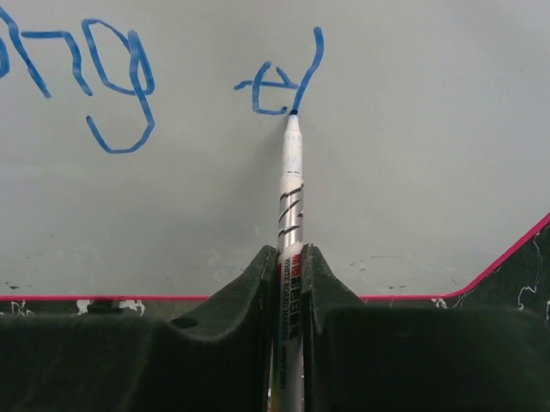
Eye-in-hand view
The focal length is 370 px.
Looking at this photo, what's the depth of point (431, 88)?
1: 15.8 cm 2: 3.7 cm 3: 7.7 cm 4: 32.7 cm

1

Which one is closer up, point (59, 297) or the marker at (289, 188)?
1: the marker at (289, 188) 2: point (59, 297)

1

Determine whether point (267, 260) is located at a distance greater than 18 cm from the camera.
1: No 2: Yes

1

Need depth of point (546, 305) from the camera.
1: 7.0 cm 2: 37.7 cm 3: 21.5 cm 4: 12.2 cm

2

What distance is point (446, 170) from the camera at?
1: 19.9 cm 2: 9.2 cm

1

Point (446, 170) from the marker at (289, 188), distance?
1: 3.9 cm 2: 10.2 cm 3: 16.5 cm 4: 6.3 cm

2

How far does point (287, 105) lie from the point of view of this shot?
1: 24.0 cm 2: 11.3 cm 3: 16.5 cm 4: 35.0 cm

3

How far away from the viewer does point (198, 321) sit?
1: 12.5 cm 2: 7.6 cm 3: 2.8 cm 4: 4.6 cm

2

